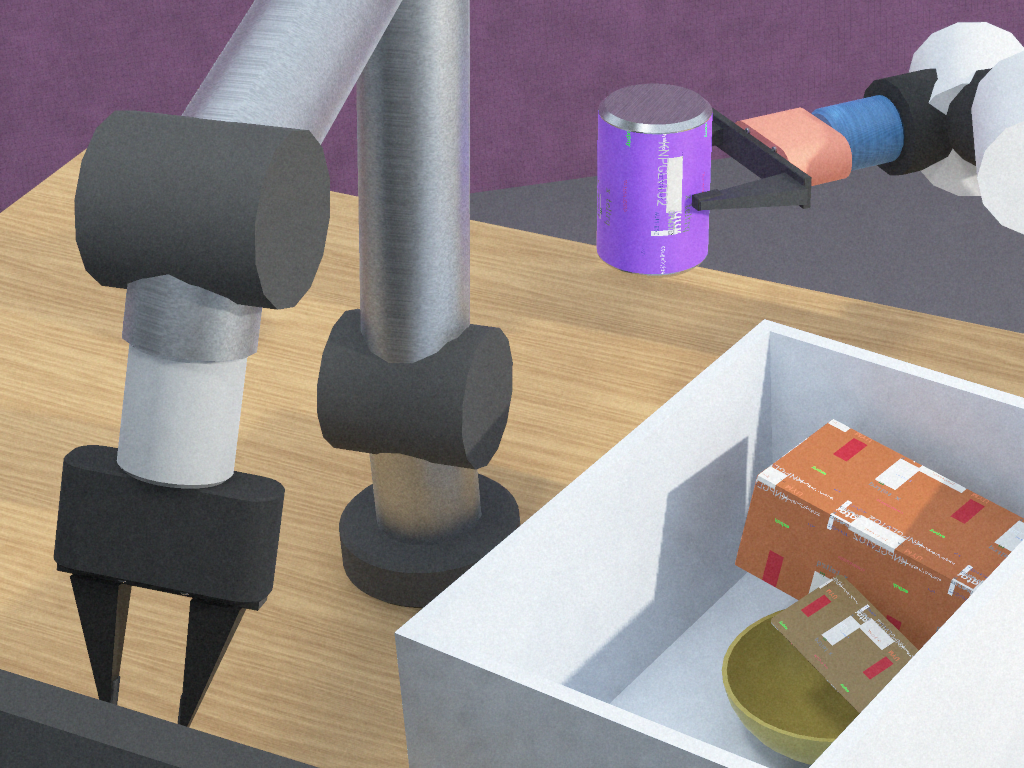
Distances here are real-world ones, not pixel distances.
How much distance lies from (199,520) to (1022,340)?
0.824 metres

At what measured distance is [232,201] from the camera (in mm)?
1381

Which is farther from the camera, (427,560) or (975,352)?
(975,352)

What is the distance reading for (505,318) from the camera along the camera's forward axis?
214.9 cm

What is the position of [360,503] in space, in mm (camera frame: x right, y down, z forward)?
(-101, 80, 1891)

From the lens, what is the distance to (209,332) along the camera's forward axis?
1.419m

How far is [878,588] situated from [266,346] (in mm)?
632

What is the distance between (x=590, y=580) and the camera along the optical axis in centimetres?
168.4

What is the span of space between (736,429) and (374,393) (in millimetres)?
229

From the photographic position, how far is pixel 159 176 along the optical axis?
1395mm

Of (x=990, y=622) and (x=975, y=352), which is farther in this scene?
(x=975, y=352)

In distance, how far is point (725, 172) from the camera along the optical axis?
4.211 metres

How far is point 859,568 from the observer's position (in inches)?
65.95

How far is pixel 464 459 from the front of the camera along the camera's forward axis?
5.858ft

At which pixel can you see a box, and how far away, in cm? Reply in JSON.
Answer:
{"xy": [873, 530], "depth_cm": 166.6}

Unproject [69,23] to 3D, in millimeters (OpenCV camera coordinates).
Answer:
(-618, -503, 3963)

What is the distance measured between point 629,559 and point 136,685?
0.330 meters

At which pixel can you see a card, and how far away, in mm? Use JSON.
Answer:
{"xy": [846, 640], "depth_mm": 1654}

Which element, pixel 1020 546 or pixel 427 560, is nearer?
pixel 1020 546
